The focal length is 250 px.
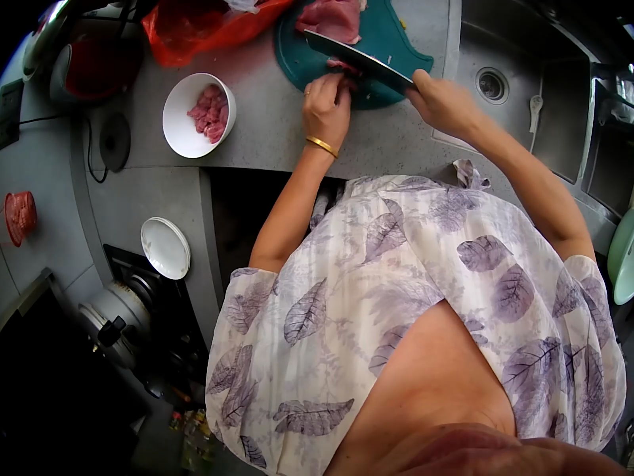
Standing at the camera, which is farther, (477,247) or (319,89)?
(319,89)

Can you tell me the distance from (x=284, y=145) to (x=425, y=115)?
10.01 inches

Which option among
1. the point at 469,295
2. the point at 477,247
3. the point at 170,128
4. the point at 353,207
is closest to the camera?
the point at 469,295

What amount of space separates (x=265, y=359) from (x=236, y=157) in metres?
0.397

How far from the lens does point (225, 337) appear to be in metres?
0.207

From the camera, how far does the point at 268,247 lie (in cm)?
35.4

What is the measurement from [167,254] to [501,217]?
705mm

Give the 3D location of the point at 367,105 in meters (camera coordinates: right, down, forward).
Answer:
(0.081, -0.223, 0.361)

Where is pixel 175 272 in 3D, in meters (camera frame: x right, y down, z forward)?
(-0.381, 0.086, 0.575)

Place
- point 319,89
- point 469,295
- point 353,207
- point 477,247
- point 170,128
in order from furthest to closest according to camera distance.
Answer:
point 170,128, point 319,89, point 353,207, point 477,247, point 469,295

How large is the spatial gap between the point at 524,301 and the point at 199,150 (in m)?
0.507

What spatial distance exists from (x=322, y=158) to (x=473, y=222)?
0.746ft

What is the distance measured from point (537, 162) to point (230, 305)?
0.393 m

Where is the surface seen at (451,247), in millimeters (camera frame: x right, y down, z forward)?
(106, 6, 173)

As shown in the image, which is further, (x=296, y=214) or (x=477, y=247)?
(x=296, y=214)

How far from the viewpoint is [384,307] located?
0.510 feet

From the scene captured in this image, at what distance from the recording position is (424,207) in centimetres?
21.2

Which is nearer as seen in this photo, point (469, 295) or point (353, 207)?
point (469, 295)

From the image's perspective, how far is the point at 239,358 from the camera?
184mm

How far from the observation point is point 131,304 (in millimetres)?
554

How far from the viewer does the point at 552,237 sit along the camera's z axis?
19.9 cm

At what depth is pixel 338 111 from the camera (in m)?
0.320

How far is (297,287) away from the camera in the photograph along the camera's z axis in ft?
0.666
